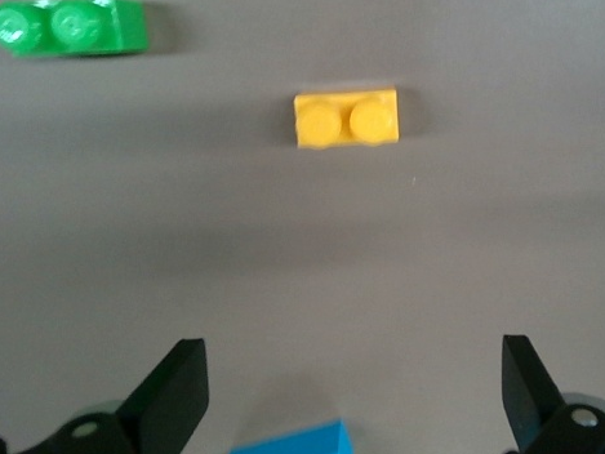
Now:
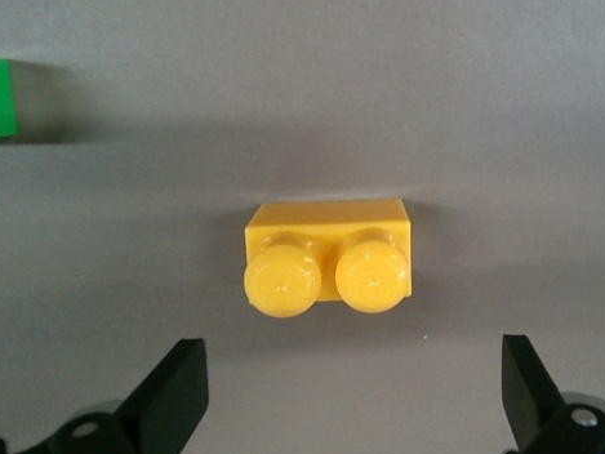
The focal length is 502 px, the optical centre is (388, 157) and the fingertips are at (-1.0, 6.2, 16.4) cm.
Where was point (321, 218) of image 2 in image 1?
[341, 93]
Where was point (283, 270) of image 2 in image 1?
[318, 117]
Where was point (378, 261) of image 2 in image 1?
[375, 112]
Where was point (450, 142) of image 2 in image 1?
[425, 46]
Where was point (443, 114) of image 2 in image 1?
[419, 27]
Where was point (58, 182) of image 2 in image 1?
[174, 79]
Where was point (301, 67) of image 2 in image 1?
out of view
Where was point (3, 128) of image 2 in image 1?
[139, 44]
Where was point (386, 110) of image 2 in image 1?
[381, 26]
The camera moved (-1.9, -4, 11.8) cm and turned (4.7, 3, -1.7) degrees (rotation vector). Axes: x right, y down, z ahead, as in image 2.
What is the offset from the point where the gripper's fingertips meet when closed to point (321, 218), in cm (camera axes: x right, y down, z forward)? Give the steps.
In image 1: (341, 93)
Lens distortion: small
With the camera's turn undone = (341, 93) rotated by (-4.7, -3, 1.7) degrees = (316, 132)
Parallax in y = 132 − 218 = -86 px
Pixels from centre = 132 − 157 = -25 px
Depth = (focal length × move down − pixels from centre × move ahead) ÷ parallax = (502 × (-4) − (-25) × 11.8) ÷ (-86) = (-2008 − (-295)) ÷ (-86) = -1713 ÷ (-86) = 19.9 cm
Right of the camera = (x − centre x) × depth ÷ focal length = (321 − 388) × 19.9 ÷ 502 = -2.7 cm
Down from the camera = (y − centre y) × depth ÷ focal length = (218 − 157) × 19.9 ÷ 502 = 2.4 cm
From the fingertips = (right, down, depth) − fingertips = (-2.7, 2.4, 19.9) − (-1.0, 6.2, 16.4) = (-1.7, -3.8, 3.5) cm
Between the fingers? no
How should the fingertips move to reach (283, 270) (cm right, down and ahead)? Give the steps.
In image 1: (318, 117)
Lens distortion: small
With the camera's turn undone = (318, 117) rotated by (-4.7, -3, 1.7) degrees = (292, 156)
Parallax in y = 156 − 270 = -114 px
Pixels from centre = 156 − 157 = -1 px
Depth = (focal length × move down − pixels from centre × move ahead) ÷ parallax = (502 × (-4) − (-1) × 11.8) ÷ (-114) = (-2008 − (-11.8)) ÷ (-114) = -1996.2 ÷ (-114) = 17.5 cm
Right of the camera = (x − centre x) × depth ÷ focal length = (283 − 388) × 17.5 ÷ 502 = -3.7 cm
Down from the camera = (y − centre y) × depth ÷ focal length = (270 − 157) × 17.5 ÷ 502 = 3.9 cm
From the fingertips = (right, down, depth) − fingertips = (-3.7, 3.9, 17.5) − (-1.0, 6.2, 16.4) = (-2.7, -2.3, 1.1) cm
Between the fingers? no
